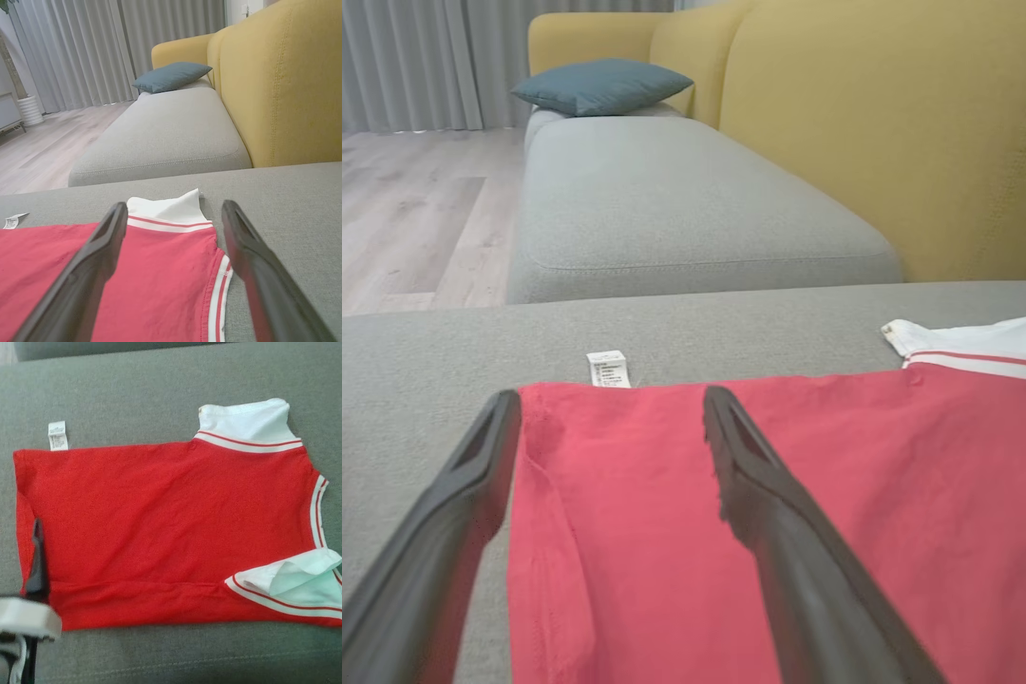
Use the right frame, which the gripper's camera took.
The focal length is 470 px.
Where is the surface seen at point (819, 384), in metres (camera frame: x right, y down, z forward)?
(0.087, 0.028, 0.319)

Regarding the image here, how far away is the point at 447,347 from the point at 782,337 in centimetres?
27.0

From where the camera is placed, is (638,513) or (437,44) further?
(437,44)

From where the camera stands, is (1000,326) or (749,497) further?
(1000,326)

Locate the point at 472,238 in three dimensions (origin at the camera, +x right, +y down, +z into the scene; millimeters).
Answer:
(-713, -353, 1498)

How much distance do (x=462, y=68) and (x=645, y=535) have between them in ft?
12.349

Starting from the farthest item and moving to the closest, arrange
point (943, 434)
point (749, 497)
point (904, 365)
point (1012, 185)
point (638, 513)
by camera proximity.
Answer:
point (1012, 185)
point (904, 365)
point (943, 434)
point (638, 513)
point (749, 497)

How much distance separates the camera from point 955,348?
35.2 cm

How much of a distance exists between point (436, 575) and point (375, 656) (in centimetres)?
1.3

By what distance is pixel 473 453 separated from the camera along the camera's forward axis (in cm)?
8.0

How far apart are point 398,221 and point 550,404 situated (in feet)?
5.634

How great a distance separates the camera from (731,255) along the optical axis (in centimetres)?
64.0

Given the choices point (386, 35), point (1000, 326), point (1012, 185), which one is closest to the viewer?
point (1000, 326)

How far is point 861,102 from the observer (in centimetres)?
86.1

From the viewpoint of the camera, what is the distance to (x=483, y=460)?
7.8 cm

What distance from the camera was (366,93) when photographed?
2.949 m

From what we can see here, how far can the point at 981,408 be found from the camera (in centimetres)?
31.6

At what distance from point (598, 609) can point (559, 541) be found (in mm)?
34

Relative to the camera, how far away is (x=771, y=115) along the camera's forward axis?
3.914 feet

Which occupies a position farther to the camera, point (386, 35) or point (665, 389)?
point (386, 35)

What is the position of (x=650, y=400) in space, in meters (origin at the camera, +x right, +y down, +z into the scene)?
(-0.022, 0.038, 0.302)

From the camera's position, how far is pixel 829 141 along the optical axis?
950 mm

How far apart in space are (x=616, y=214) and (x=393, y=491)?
0.530m
